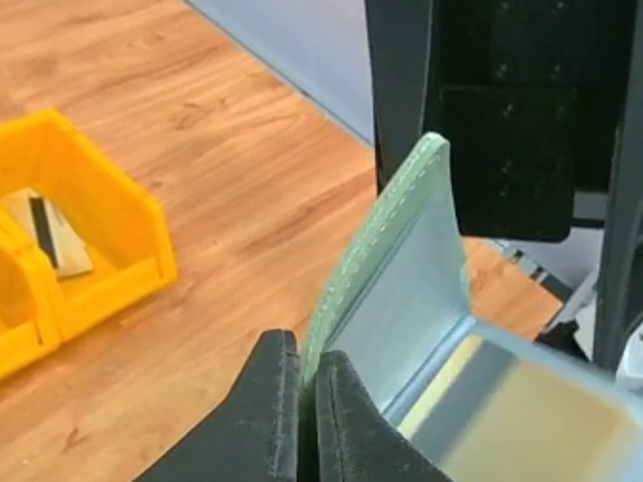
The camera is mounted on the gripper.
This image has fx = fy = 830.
Query: Please report how much more distance separates the camera from the point at (x=502, y=287) than from the point at (x=592, y=109). Reply in plain English.
Result: The gap is 25.6 inches.
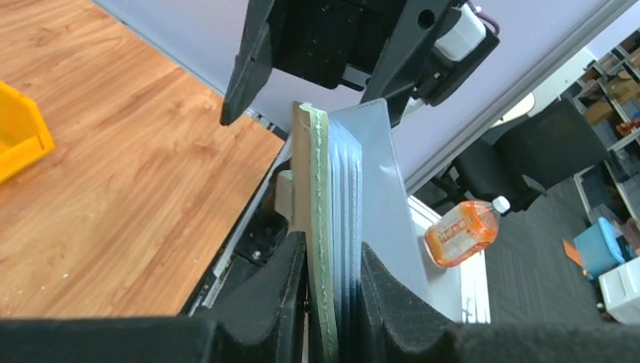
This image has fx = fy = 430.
Query: Please report how much more distance separates the camera from the point at (x=601, y=244) than from the point at (x=521, y=183). Reply in plain English.
Result: The gap is 45.2 inches.
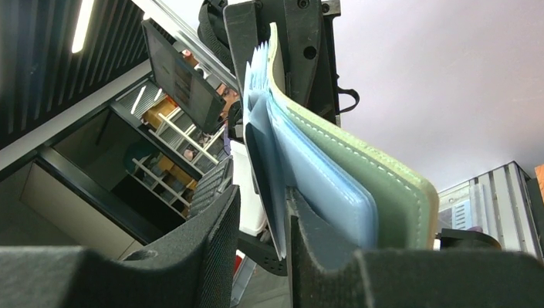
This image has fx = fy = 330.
Query: Please report how much more distance separates the camera from the point at (x=145, y=214) than from the point at (x=356, y=10). Reply in plain English.
Result: The gap is 146.7 inches.
